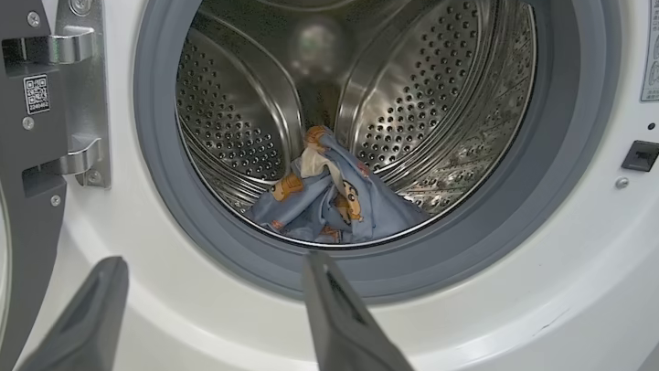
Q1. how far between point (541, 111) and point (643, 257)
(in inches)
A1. Straight line: 5.2 in.

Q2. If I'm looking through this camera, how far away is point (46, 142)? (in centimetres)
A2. Looks like 24.4 cm.

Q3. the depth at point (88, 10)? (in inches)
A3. 10.2 in from the camera.

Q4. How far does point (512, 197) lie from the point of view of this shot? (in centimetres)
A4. Its depth is about 38.6 cm.

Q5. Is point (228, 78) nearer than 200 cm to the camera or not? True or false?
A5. True

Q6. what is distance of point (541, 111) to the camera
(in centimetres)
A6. That's 38.5 cm.

